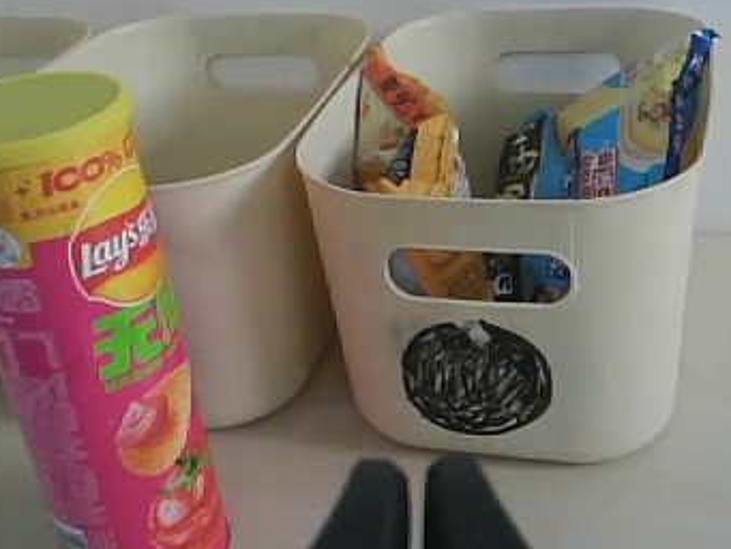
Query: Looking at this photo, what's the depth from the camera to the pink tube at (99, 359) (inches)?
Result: 15.0 inches.
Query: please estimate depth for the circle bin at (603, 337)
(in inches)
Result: 17.2 inches.
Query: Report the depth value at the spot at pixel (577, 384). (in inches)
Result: 17.8 inches.
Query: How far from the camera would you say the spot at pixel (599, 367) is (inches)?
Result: 17.5 inches.
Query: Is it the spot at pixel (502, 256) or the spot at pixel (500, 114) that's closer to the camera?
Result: The spot at pixel (502, 256).
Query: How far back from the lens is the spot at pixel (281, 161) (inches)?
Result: 18.8 inches.
